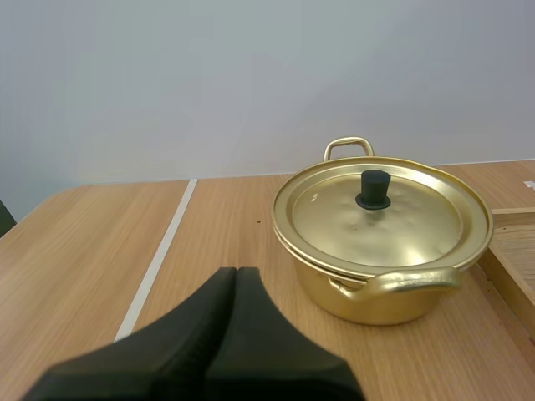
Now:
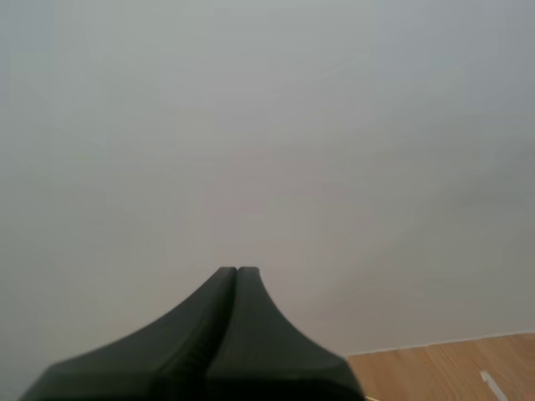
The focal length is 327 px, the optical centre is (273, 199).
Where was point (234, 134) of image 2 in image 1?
out of view
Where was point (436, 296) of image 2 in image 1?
[485, 91]
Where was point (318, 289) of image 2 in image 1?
[343, 64]
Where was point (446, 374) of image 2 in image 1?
[484, 183]
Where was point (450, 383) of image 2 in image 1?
[488, 188]
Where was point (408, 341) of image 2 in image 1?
[441, 156]
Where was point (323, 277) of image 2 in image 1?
[351, 45]
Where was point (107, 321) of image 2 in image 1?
[101, 94]
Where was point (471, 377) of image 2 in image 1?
[513, 185]
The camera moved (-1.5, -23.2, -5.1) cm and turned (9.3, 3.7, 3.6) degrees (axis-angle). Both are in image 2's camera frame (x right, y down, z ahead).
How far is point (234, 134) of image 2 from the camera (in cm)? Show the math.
Match in image 1: out of view, so can't triangulate
Depth by eye ≈ 36.1 cm
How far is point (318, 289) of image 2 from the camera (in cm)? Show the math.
Match in image 1: (343, 64)
Lens distortion: small
With the camera's turn undone = (343, 64) rotated by (-9.3, -3.7, -3.6) degrees = (312, 121)
Parallax in y = 121 - 289 = -168 px
Pixels from centre = 121 - 199 = -78 px
Depth = (focal length × move down - pixels from centre × move ahead) / parallax = (327 × (-23.2) - (-78) × (-5.1)) / (-168) = (-7586.4 - 397.8) / (-168) = -7984.2 / (-168) = 47.5 cm
